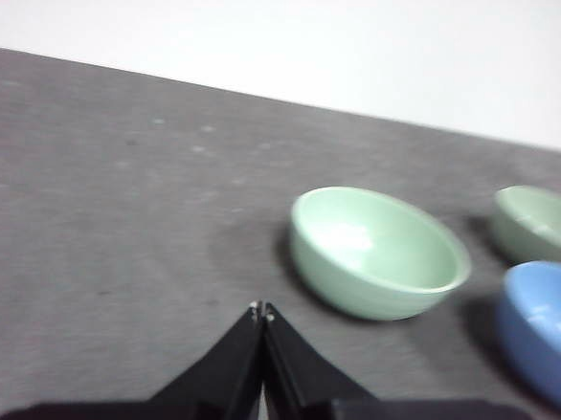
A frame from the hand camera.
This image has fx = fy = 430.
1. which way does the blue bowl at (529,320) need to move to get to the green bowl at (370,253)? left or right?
Left.
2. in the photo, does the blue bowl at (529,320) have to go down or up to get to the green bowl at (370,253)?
Up.
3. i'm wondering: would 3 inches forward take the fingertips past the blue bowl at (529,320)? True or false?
False.
